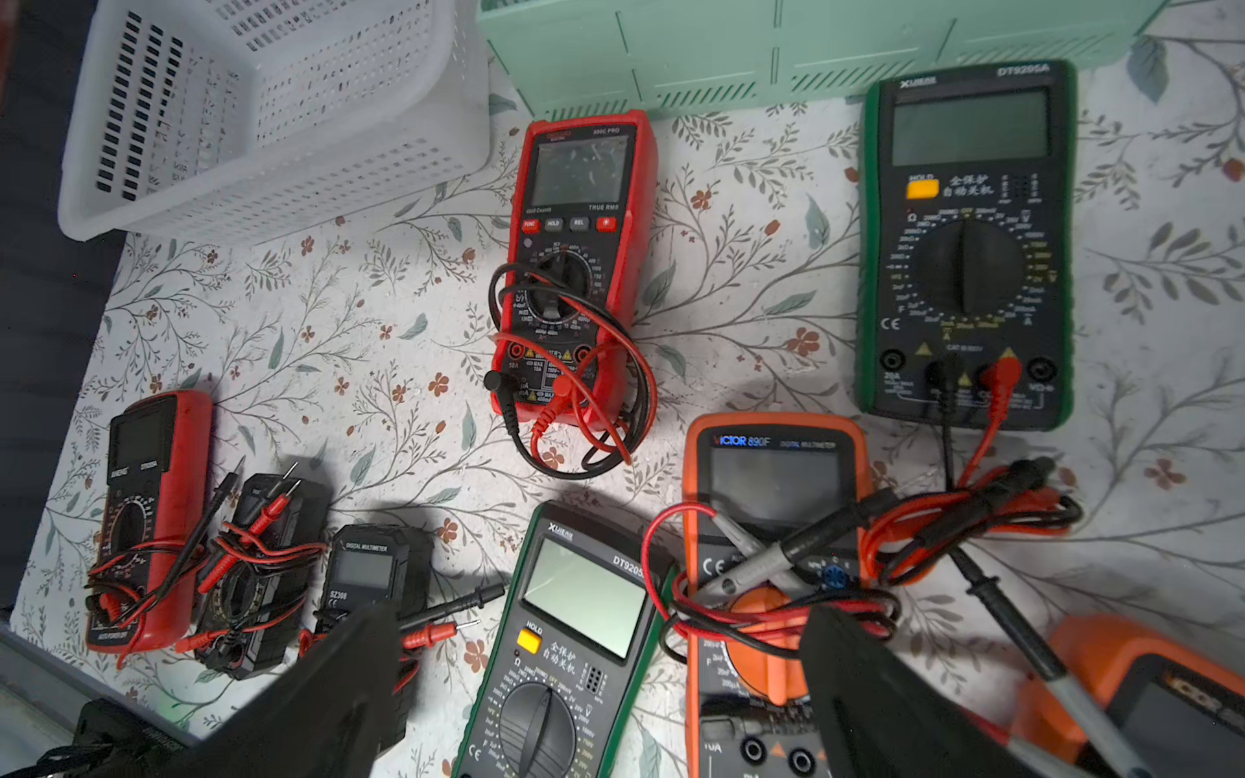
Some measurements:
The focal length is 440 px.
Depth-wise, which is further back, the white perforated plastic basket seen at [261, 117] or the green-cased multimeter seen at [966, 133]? the white perforated plastic basket
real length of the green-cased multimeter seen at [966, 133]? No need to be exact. about 7 inches
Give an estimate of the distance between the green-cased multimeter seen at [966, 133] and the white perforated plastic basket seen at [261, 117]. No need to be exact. about 24 inches
